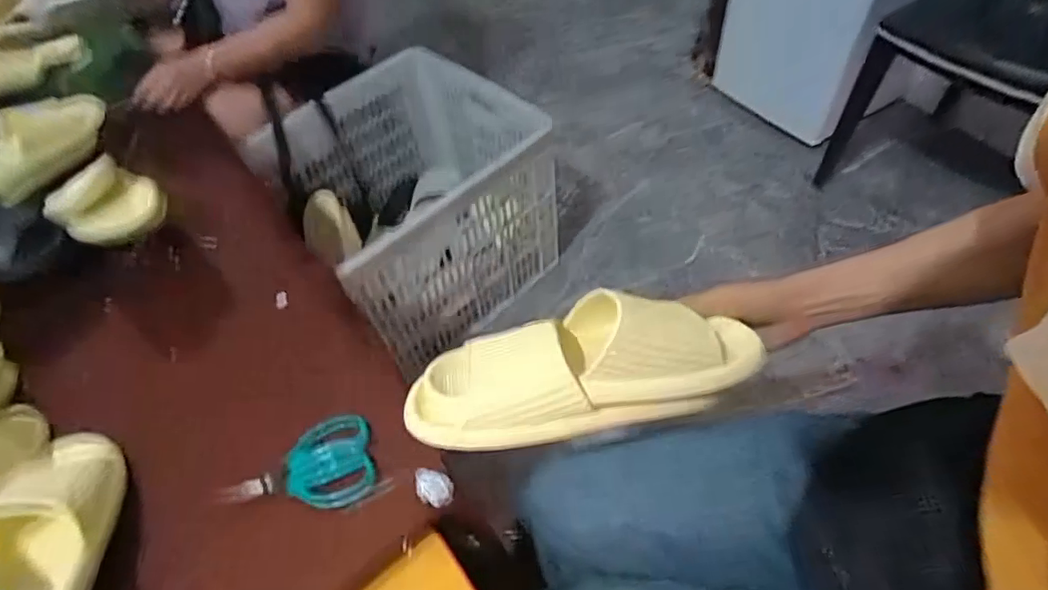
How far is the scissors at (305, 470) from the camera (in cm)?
55.1
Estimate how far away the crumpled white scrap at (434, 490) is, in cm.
53.4
